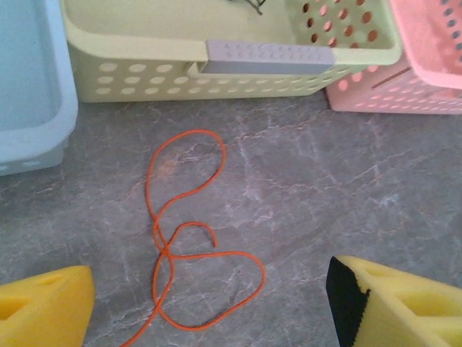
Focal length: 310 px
Should the operator aim the camera further left or right to push the blue basket near column 16, row 102 out of the frame sooner?
=> right
Bucketing x into two bins where bin 0 is the right half, which does the part of the blue basket near column 16, row 102 fall in, column 1 or column 0?
=> column 1
